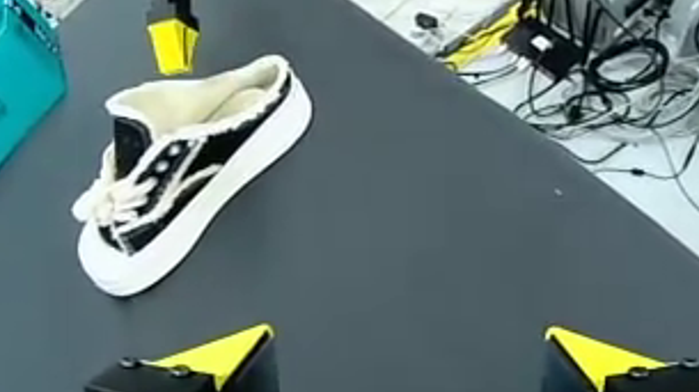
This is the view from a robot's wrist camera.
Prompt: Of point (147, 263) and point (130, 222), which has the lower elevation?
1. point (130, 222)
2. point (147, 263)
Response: 2

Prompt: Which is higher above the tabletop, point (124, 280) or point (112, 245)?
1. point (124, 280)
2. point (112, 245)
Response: 2

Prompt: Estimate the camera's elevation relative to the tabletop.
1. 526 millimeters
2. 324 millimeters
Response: 2

